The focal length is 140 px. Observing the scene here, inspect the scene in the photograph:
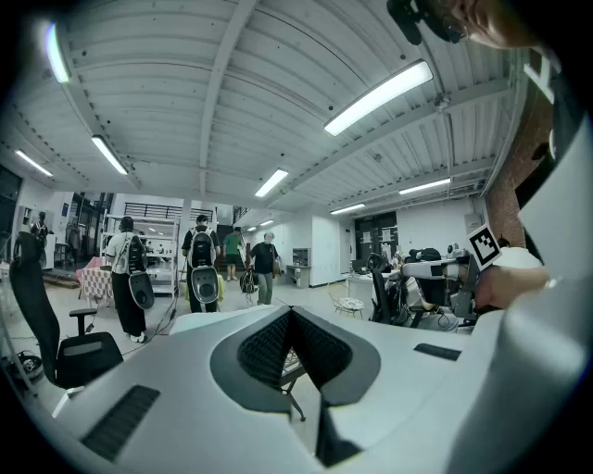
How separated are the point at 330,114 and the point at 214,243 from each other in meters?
2.326

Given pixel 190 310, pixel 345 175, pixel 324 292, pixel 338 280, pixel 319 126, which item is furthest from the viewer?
pixel 338 280

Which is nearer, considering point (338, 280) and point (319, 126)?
point (319, 126)

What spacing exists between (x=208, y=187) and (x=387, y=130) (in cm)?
411.1

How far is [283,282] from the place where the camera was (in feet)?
15.987

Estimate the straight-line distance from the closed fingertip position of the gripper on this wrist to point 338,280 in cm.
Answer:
537.7

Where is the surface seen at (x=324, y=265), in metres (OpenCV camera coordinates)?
(1.054, 0.964, 4.652)

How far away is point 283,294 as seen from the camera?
11.955 ft

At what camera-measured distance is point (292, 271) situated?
488.0 centimetres

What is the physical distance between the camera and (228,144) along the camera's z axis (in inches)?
76.38

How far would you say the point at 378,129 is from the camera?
1.496 metres

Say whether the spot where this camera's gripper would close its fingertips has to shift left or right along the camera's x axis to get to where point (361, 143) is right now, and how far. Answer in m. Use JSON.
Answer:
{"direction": "right", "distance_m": 1.005}

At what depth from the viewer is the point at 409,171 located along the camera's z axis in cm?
243.0

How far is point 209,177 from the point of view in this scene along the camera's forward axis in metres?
2.871

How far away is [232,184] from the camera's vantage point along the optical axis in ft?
10.947

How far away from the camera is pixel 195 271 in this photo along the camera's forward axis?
154.7 centimetres

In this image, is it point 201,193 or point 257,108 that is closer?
point 257,108

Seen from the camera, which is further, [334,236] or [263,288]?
[334,236]

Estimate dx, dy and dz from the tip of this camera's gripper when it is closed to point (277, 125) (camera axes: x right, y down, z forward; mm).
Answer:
(-235, -1614, 1528)

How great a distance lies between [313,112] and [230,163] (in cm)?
183.8

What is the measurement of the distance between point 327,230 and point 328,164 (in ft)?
9.312

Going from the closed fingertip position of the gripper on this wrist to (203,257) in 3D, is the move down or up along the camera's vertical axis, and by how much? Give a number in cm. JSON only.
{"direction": "down", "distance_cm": 22.2}

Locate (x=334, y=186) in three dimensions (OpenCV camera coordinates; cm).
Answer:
(107.1, -132.2, 344.7)

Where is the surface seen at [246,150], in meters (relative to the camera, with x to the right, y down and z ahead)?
(-0.808, -1.499, 2.121)

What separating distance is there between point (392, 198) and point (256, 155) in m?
3.937

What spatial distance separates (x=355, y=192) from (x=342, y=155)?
6.450ft

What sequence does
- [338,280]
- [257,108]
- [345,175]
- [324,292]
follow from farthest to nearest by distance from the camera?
[338,280] → [324,292] → [345,175] → [257,108]
